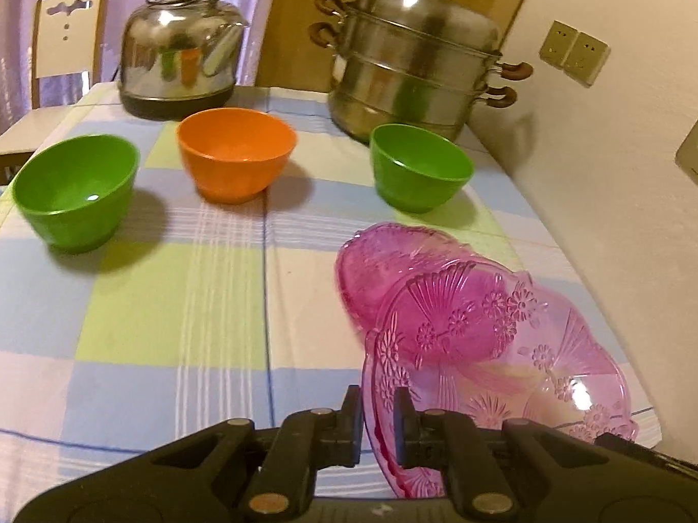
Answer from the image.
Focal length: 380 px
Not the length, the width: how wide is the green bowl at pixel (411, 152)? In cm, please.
Approximately 12.3cm
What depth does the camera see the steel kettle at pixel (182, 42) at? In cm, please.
Approximately 42.1cm
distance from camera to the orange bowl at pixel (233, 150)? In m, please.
Approximately 0.456m
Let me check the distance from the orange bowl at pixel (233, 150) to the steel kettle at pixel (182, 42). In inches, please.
Approximately 8.7in
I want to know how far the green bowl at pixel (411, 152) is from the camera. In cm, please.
Approximately 54.4cm
